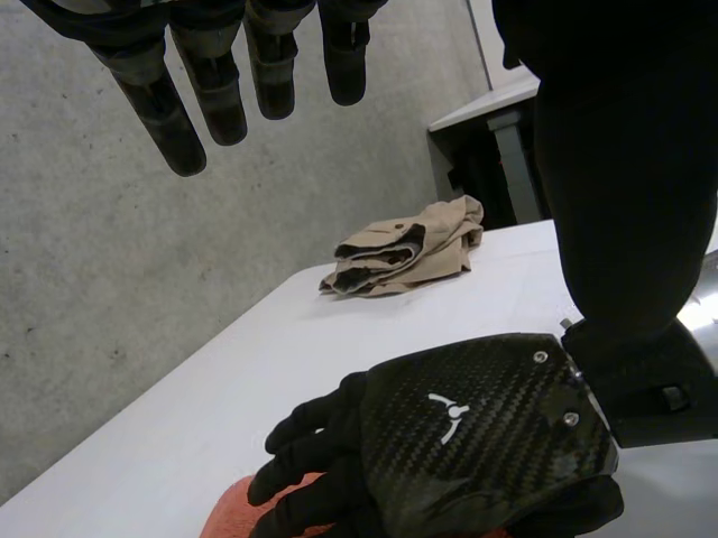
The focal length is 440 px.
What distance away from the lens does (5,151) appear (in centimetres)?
57.7

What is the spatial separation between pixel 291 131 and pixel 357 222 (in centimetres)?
31.4

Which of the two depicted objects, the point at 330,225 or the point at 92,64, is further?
the point at 330,225

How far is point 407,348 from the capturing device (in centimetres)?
50.0

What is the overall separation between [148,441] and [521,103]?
1564 mm

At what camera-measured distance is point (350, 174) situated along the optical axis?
4.099 feet

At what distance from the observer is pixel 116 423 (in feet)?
2.024

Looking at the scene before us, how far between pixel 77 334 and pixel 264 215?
0.439 meters

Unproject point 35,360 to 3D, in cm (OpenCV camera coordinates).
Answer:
(-42.7, 11.5, 57.4)

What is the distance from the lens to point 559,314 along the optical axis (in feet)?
1.473

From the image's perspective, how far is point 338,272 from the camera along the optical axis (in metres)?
0.700

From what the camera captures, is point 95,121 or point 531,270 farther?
point 95,121

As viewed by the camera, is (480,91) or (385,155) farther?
(480,91)

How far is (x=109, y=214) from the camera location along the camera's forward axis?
67.9 cm

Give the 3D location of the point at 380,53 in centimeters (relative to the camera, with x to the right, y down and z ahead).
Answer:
(7.1, -75.5, 150.3)

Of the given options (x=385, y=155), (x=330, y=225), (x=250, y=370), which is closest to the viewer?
(x=250, y=370)

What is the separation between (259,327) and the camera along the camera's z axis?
75.2cm

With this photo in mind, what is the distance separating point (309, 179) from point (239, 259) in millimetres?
317

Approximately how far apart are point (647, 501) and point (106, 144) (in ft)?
2.590

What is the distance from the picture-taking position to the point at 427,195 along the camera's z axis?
65.68 inches

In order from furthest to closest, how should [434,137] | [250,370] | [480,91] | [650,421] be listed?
[480,91]
[434,137]
[250,370]
[650,421]

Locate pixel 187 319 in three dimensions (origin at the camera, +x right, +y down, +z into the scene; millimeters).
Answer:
(-300, 82, 767)

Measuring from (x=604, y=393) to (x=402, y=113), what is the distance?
4.959 feet
